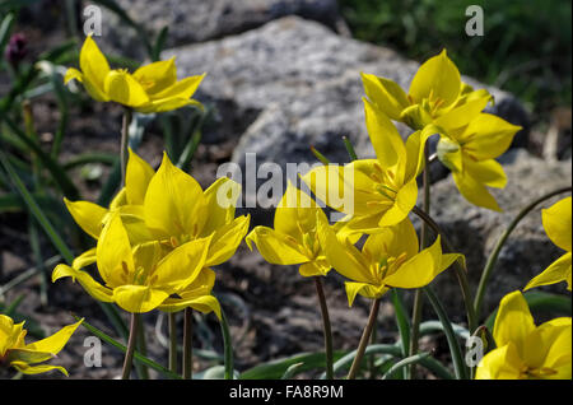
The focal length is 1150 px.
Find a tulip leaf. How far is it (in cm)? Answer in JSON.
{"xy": [124, 349], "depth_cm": 61.1}
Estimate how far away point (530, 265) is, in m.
0.856
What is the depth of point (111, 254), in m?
0.560
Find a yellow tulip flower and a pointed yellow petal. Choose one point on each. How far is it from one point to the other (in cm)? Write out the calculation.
Yellow tulip flower: at (138, 269), depth ≈ 56.9 cm
Pointed yellow petal: at (175, 203), depth ≈ 58.7 cm
Difference across the image ≈ 3.7 cm
Depth difference = 58.7 - 56.9 = 1.8 cm
Distance = sqrt(difference across the image^2 + depth difference^2) = sqrt(3.7^2 + 1.8^2) = 4.1 cm
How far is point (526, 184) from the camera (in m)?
0.948
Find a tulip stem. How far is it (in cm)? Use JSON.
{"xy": [419, 291], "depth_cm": 66.9}
